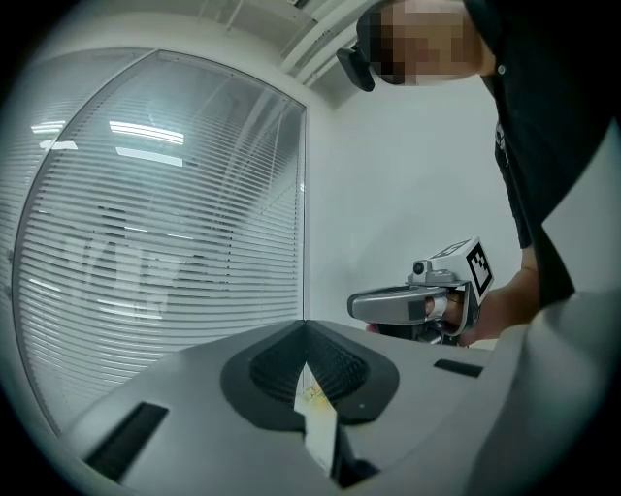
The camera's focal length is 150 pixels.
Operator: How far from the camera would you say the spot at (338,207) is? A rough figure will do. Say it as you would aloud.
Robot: Seventy-eight centimetres.
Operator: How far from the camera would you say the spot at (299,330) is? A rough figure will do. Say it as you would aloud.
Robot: Ten centimetres.
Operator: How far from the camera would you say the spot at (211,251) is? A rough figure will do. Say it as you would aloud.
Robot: Forty-one centimetres.
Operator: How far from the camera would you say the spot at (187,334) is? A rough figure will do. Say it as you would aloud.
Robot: Thirty-three centimetres.
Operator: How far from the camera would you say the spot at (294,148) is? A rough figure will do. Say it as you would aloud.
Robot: Sixty-eight centimetres.
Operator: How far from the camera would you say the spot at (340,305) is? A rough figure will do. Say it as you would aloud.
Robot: Sixty-five centimetres.
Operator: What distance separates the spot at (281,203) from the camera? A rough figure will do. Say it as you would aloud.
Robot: Sixty centimetres.
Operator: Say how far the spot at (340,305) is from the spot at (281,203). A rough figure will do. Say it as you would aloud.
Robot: Fifty-three centimetres.
